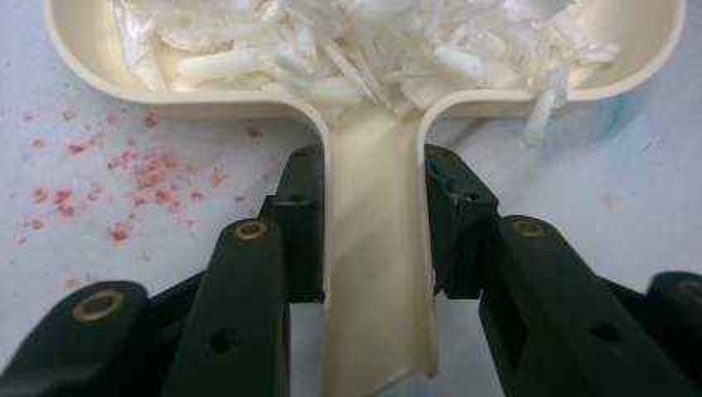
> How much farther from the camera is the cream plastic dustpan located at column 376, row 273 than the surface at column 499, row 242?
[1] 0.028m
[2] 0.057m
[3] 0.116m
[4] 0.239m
[1] 0.028m
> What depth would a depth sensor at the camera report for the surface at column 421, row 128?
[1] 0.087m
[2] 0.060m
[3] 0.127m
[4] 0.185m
[1] 0.087m
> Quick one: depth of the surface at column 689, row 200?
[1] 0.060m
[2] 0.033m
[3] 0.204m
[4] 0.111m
[4] 0.111m
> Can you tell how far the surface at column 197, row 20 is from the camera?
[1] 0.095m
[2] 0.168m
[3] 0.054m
[1] 0.095m
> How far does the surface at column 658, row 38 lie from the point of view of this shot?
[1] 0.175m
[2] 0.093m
[2] 0.093m
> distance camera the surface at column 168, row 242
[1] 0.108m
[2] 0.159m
[1] 0.108m
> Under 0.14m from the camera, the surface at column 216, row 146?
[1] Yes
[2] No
[1] Yes
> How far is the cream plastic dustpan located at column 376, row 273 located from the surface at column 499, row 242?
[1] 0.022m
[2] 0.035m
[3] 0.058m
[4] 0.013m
[2] 0.035m
